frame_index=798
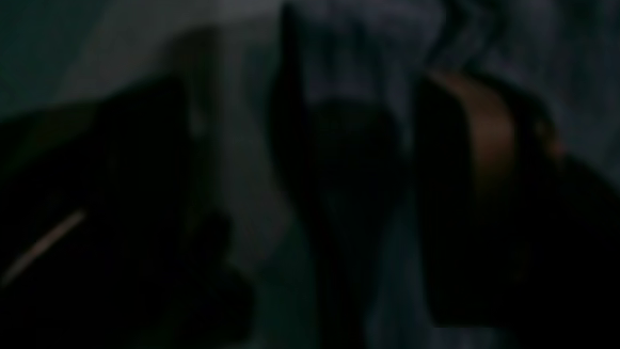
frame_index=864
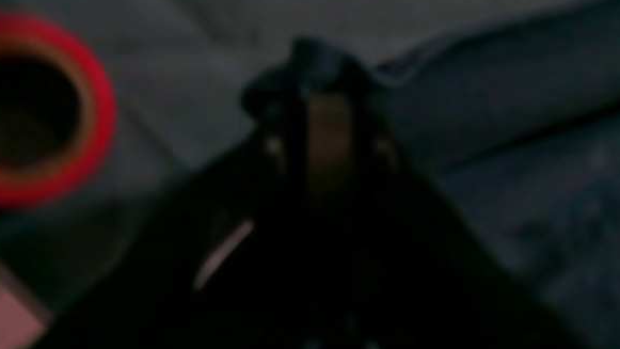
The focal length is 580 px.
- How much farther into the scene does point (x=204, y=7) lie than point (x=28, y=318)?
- around 2.7 cm
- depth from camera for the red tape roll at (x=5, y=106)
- around 15.0 cm
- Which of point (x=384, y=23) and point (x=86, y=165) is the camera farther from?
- point (x=384, y=23)
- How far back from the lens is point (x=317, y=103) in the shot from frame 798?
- around 12.0 cm
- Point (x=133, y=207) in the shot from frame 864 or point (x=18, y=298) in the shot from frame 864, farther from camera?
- point (x=133, y=207) in the shot from frame 864
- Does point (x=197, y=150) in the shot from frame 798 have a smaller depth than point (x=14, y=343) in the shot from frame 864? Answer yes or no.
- yes
